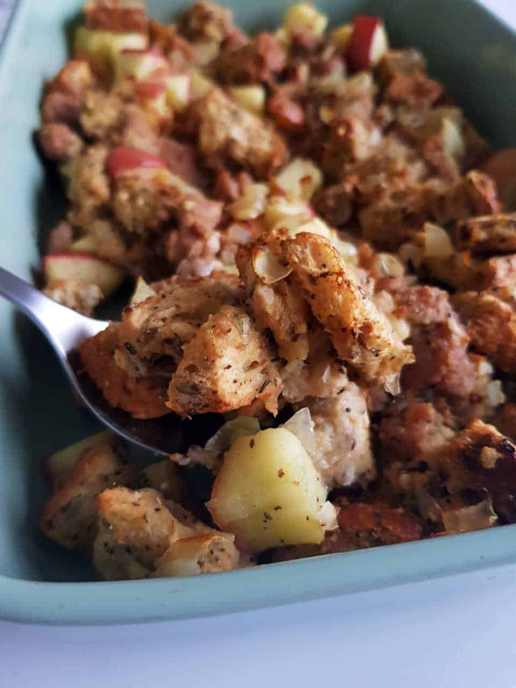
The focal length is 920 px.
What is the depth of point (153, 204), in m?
0.228
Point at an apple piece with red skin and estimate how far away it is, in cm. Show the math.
Location: (83, 270)
Endpoints: (43, 262), (123, 279)
Apparent size = √((123 - 43)² + (279 - 262)²) = 82 px
Actual size ≈ 2.0 cm
Depth = focal length × actual size / apparent size = 920 × 2.0 / 82 = 22.4 cm
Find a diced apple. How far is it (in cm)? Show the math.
Location: (269, 493)
Endpoints: (257, 434), (280, 545)
Apparent size = √((280 - 257)² + (545 - 434)²) = 113 px
Actual size ≈ 2.2 cm
Depth = focal length × actual size / apparent size = 920 × 2.2 / 113 = 17.9 cm
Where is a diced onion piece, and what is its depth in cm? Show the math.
Location: (232, 432)
Endpoints: (205, 449), (257, 418)
Apparent size = √((257 - 205)² + (449 - 418)²) = 61 px
Actual size ≈ 1.2 cm
Depth = focal length × actual size / apparent size = 920 × 1.2 / 61 = 18.1 cm
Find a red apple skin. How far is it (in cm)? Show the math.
Location: (131, 161)
Endpoints: (107, 162), (163, 160)
Apparent size = √((163 - 107)² + (162 - 160)²) = 56 px
Actual size ≈ 1.5 cm
Depth = focal length × actual size / apparent size = 920 × 1.5 / 56 = 24.6 cm
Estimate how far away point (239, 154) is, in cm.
24.7
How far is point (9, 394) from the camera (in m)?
0.199
